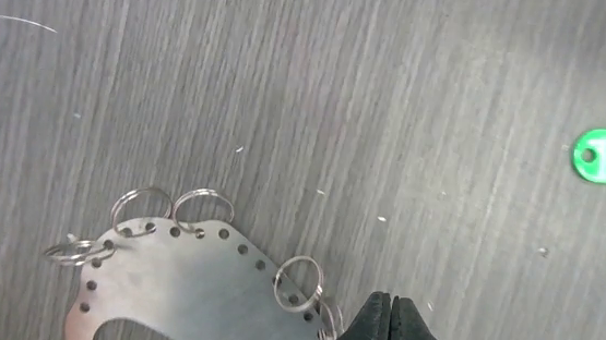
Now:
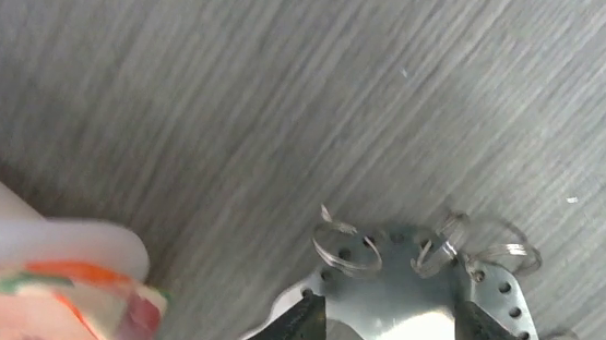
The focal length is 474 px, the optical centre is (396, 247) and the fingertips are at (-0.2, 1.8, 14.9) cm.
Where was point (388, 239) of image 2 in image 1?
[121, 237]
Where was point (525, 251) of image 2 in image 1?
[222, 200]
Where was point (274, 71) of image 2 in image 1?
out of view
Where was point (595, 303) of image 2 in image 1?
[303, 217]
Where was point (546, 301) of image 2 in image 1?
[267, 230]
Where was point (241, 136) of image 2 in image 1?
out of view
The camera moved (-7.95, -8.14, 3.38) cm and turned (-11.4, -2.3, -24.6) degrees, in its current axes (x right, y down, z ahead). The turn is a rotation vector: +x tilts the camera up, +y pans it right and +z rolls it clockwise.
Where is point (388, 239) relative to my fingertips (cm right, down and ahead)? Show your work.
Match in image 1: (121, 237)
Lens distortion: small
With the camera's turn undone = (121, 237) rotated by (11.4, 2.3, 24.6) degrees = (183, 31)
Shift in y = 31 - 239 = -208 px
Pixels from centre = 31 - 247 = -216 px
Depth = (focal length · move down - pixels from centre · move ahead) / shift = (474 · (-8.14) - (-216) · 3.38) / (-208) = (-3858.36 - (-730.08)) / (-208) = -3128.28 / (-208) = 15.0 cm
Right of the camera = (x - centre x) · depth / focal length = (388 - 396) · 15.0 / 474 = -0.3 cm
Down from the camera = (y - centre y) · depth / focal length = (239 - 247) · 15.0 / 474 = -0.3 cm
From the fingertips = (right, down, depth) - fingertips = (-0.3, -0.3, 15.0) - (-0.2, 1.8, 14.9) = (-0.1, -2.1, 0.1) cm
Between the fingers? no
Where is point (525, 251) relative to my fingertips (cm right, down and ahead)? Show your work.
Match in image 1: (222, 200)
Lens distortion: small
With the camera's turn undone = (222, 200) rotated by (11.4, 2.3, 24.6) degrees = (291, 37)
Shift in x = 291 - 525 = -234 px
Pixels from centre = 291 - 396 = -105 px
Depth = (focal length · move right - pixels from centre · move ahead) / shift = (474 · (-7.95) - (-105) · 3.38) / (-234) = (-3768.3 - (-354.9)) / (-234) = -3413.4 / (-234) = 14.6 cm
Right of the camera = (x - centre x) · depth / focal length = (525 - 396) · 14.6 / 474 = 4.0 cm
Down from the camera = (y - centre y) · depth / focal length = (251 - 247) · 14.6 / 474 = 0.1 cm
From the fingertips = (right, down, depth) - fingertips = (4.0, 0.1, 14.6) - (-0.2, 1.8, 14.9) = (4.2, -1.7, -0.3) cm
Between the fingers? maybe
